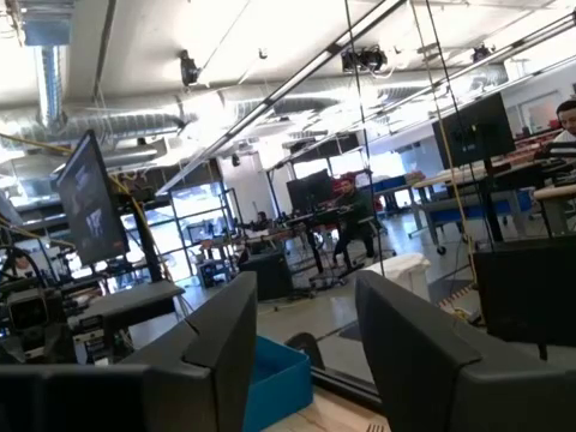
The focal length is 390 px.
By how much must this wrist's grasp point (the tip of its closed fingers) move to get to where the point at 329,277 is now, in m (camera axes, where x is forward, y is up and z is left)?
(4.931, -0.780, -0.523)

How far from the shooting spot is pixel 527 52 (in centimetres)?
510.5

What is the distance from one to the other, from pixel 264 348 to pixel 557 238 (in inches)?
84.13

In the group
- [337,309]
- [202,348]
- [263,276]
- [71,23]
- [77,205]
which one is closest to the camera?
[202,348]

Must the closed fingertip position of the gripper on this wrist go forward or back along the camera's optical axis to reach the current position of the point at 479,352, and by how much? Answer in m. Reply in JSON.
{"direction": "back", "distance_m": 0.046}

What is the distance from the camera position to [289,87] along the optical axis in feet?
14.925

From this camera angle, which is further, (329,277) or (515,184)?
(329,277)

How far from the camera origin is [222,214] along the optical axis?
534.7 centimetres

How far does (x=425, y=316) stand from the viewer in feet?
0.251

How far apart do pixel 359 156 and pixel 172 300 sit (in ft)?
15.688

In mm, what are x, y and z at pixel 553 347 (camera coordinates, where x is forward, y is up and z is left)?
(2126, -711, -1437)

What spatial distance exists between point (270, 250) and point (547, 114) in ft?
12.917

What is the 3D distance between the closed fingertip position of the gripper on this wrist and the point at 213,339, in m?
0.048

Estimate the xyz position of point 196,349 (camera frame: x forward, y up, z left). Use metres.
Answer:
(0.062, -0.021, 0.015)

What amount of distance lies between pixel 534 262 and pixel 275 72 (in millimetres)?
3804

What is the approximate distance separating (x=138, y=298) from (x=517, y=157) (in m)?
2.606

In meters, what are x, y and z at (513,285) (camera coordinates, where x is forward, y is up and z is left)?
(2.203, -0.387, -1.260)

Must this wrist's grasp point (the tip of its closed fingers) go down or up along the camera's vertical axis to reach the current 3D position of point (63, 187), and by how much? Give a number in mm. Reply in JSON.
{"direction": "up", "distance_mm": 123}

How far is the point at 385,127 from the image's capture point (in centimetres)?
555.0

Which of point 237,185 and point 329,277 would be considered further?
point 237,185

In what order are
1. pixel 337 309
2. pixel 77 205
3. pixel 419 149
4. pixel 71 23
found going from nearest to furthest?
pixel 77 205 < pixel 71 23 < pixel 337 309 < pixel 419 149

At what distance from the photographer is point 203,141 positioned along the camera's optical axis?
5.366 metres

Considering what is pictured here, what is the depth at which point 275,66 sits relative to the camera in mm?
4754

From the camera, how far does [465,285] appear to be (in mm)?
3506

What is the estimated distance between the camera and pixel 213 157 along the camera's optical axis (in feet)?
17.854

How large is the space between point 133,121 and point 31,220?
6.028 ft
